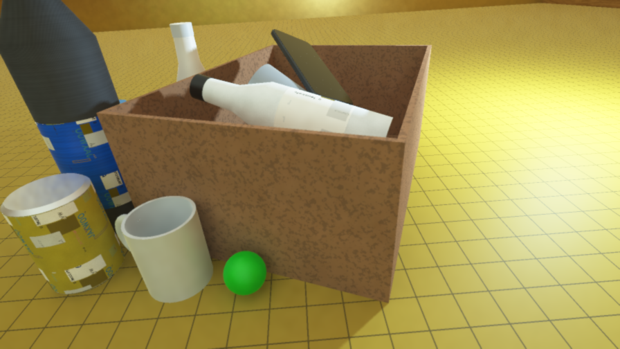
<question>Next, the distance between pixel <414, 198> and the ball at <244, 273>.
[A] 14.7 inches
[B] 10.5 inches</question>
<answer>[B]</answer>
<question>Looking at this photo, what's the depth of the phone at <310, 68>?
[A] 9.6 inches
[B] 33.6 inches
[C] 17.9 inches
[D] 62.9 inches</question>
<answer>[C]</answer>
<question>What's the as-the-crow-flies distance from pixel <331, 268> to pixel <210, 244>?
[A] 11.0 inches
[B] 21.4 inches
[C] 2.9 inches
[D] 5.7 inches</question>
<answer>[D]</answer>
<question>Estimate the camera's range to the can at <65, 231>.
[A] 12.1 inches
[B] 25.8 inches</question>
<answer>[A]</answer>
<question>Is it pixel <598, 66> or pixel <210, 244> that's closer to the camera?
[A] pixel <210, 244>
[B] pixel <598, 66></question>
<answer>[A]</answer>
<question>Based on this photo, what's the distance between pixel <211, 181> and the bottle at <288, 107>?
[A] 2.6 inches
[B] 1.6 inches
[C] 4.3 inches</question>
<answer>[C]</answer>
